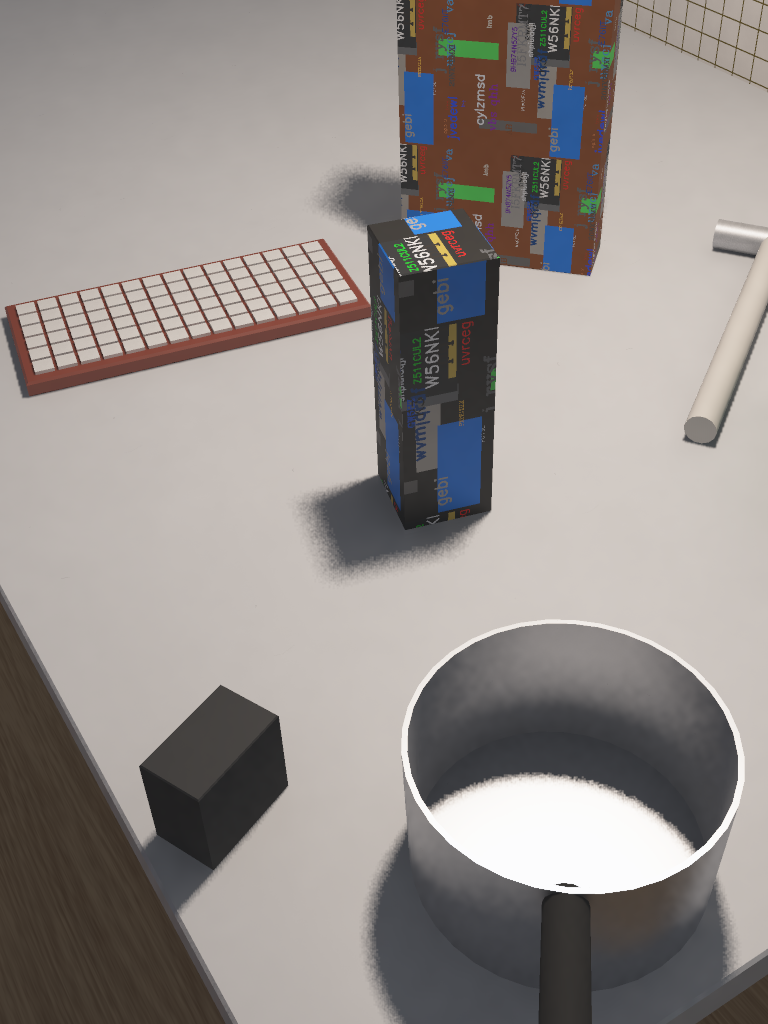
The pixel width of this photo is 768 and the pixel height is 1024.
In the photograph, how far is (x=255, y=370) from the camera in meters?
1.04

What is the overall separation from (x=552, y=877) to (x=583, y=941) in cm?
12.9

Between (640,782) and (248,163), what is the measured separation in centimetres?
86.6

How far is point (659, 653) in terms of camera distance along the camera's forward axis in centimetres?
66.6

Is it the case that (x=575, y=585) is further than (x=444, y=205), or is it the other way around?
(x=444, y=205)

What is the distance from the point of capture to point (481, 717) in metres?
0.72

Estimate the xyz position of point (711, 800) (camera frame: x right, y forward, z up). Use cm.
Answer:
(17.5, 66.2, -15.4)

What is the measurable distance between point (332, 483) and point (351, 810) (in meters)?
0.29

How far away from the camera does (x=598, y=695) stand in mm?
712

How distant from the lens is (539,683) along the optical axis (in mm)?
713

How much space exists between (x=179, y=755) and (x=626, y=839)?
24.9 cm

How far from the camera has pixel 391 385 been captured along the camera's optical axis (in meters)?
0.83

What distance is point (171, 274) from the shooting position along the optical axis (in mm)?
1128

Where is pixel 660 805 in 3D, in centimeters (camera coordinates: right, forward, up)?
(15.6, 69.8, -16.6)

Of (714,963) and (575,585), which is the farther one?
(575,585)

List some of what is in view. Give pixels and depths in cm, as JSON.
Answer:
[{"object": "pot", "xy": [568, 802], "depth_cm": 70.2}]

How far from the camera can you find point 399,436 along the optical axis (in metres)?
0.83

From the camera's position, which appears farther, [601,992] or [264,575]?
[264,575]
